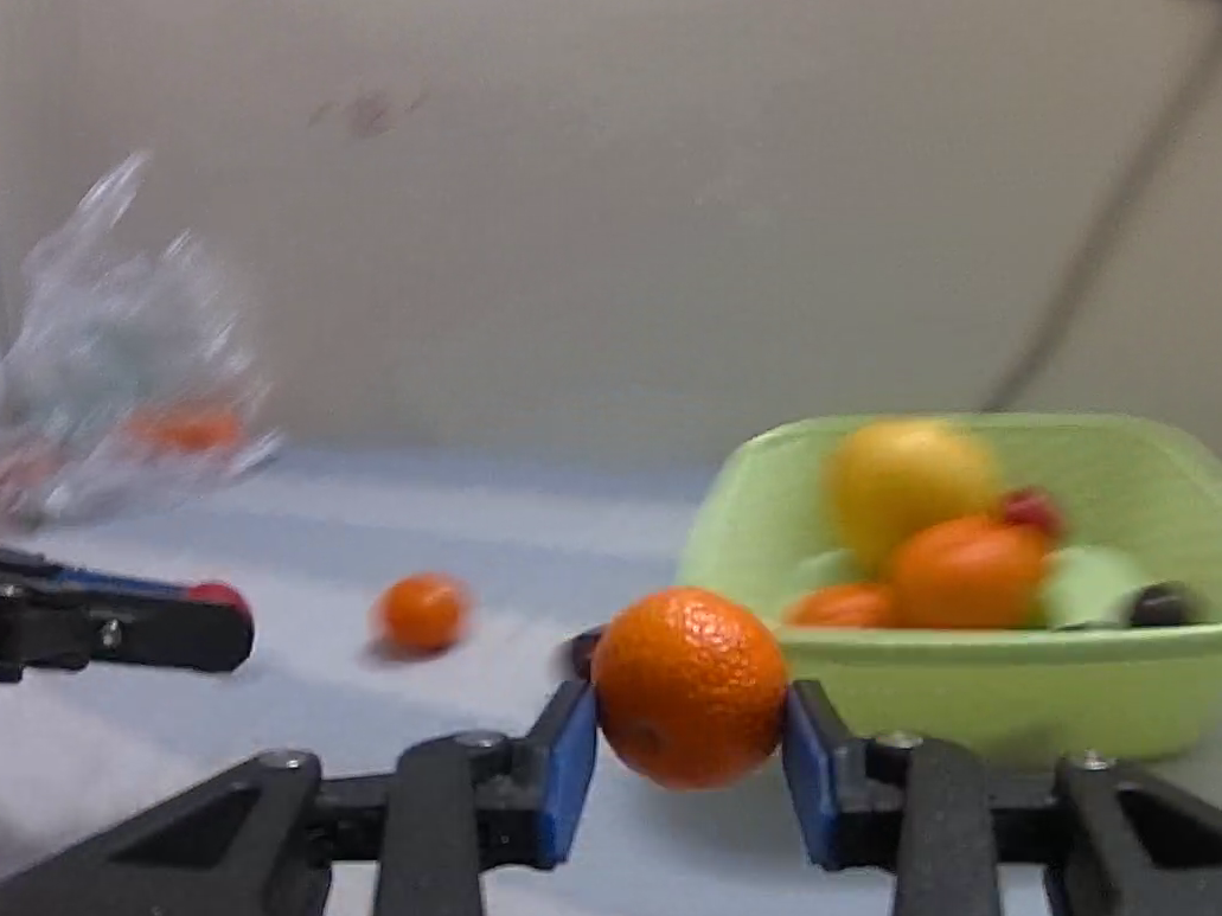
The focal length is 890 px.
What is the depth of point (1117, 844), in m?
0.07
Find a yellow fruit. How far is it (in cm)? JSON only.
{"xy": [899, 478], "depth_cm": 29.5}
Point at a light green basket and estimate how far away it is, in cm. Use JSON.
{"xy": [1156, 510], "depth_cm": 30.7}
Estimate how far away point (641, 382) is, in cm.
49.7
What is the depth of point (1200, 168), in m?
0.35
